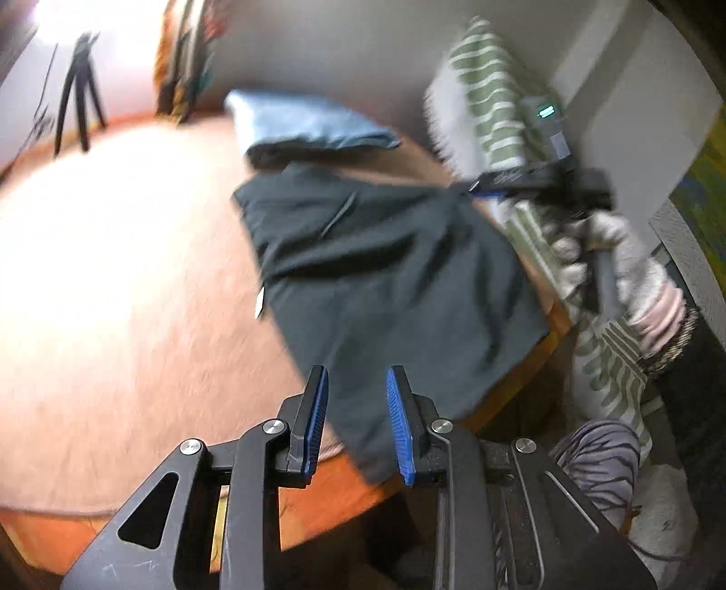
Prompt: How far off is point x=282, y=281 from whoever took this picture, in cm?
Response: 18.7 centimeters

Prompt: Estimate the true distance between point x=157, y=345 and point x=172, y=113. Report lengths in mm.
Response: 375 millimeters

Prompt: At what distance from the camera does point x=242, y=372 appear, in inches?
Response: 6.1 inches

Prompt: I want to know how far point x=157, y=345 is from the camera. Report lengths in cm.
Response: 13.9 centimeters

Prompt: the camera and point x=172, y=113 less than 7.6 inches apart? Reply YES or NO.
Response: NO

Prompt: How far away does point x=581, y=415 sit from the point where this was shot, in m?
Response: 0.351 meters

